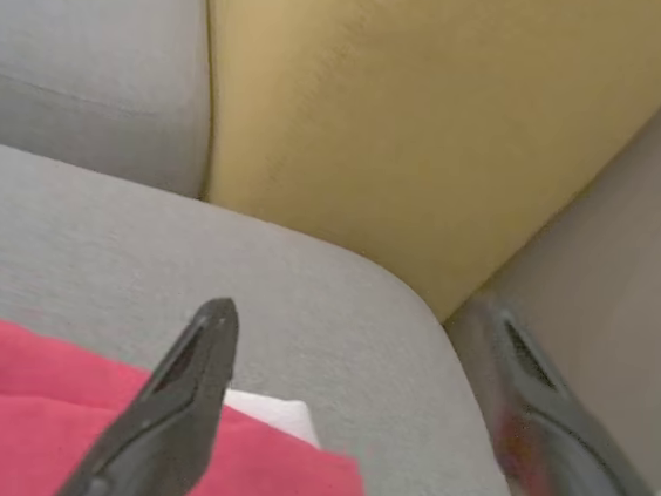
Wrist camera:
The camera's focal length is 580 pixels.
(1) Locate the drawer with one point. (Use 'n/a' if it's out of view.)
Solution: n/a
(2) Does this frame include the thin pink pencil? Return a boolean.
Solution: false
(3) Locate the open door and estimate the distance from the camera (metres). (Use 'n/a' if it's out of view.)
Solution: n/a
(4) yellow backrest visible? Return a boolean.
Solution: true
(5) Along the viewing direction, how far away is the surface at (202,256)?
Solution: 0.354 meters
